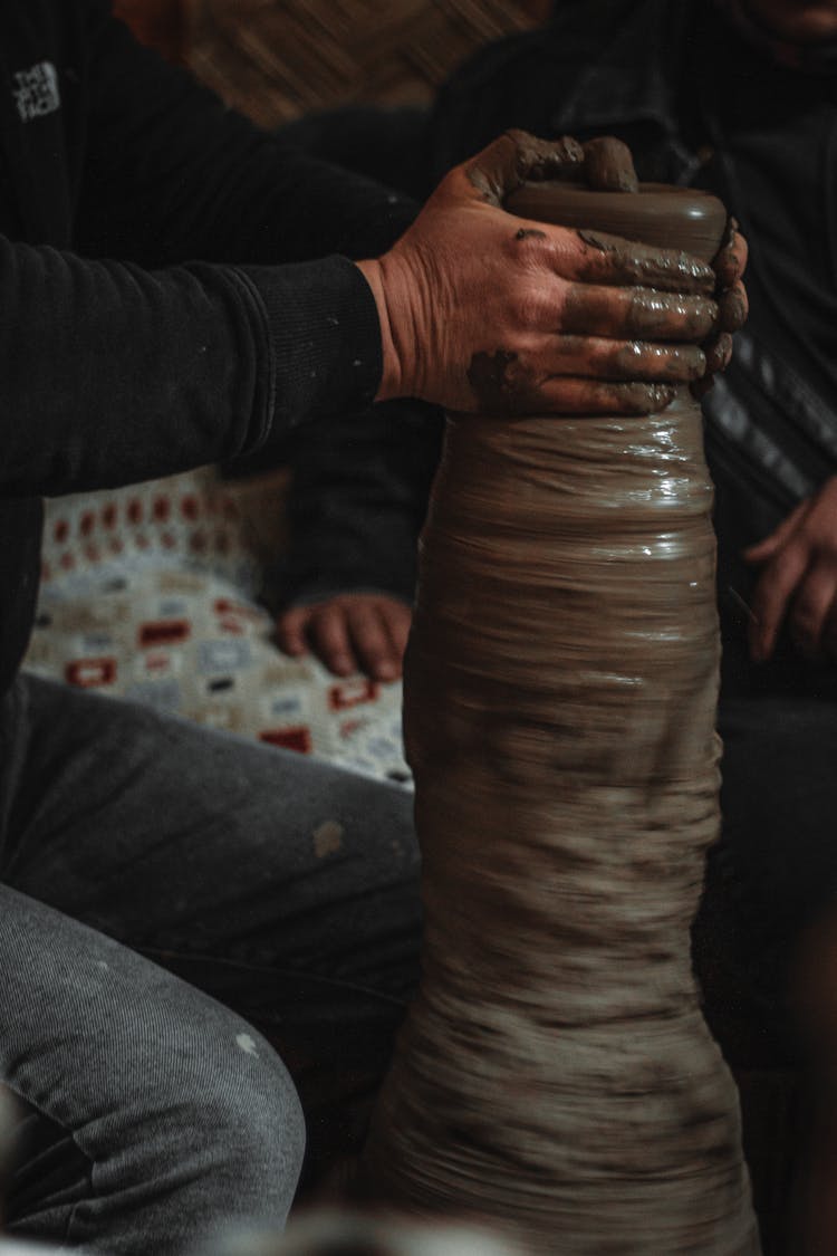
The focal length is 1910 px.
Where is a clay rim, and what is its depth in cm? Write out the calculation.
Position in the image: (628, 213)
Endpoints: (508, 197), (724, 227)
Apparent span = √((724 - 508)² + (227 - 197)²) = 218 px
Real span ≈ 11.5 cm
Distance = focal length · real span / apparent span = 1910 · 11.5 / 218 = 100.8 cm
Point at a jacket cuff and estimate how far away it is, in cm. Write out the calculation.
Position in the image: (318, 339)
Endpoints: (315, 261), (319, 413)
Apparent span = √((319 - 315)² + (413 - 261)²) = 152 px
Real span ≈ 8.0 cm
Distance = focal length · real span / apparent span = 1910 · 8.0 / 152 = 100.5 cm
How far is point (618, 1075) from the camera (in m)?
1.030
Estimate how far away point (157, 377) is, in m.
0.955
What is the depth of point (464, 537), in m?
1.040
